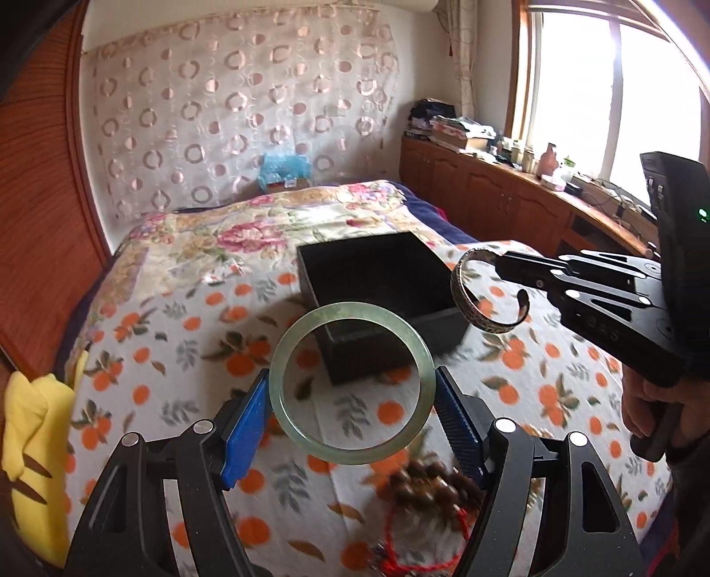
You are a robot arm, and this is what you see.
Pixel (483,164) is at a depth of 133cm.
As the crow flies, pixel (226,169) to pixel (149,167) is 60cm.
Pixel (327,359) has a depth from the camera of 20cm.
